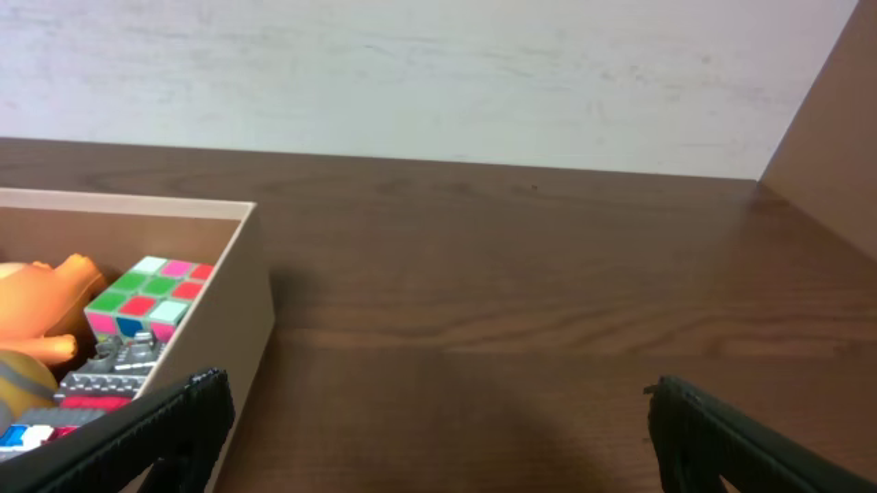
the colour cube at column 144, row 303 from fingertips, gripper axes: 16.4 cm to the left; 6.2 cm down; 13.9 cm forward
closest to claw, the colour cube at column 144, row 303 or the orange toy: the colour cube
